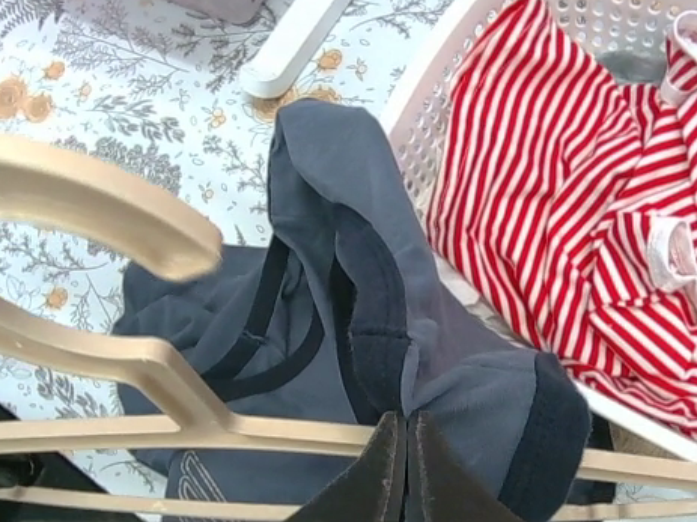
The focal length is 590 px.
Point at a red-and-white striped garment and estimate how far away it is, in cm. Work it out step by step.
Position in the image: (610, 206)
Opposite edges: (653, 421), (695, 11)
Apparent size = sqrt((695 - 653)^2 + (421 - 11)^2) = 412 px
Real size: about 21.9 cm
Distance from the camera = focal length * real size / apparent size = 590 * 21.9 / 412 = 31.4 cm
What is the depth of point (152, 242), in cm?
10.8
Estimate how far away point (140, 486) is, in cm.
45.3
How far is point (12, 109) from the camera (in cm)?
54.9
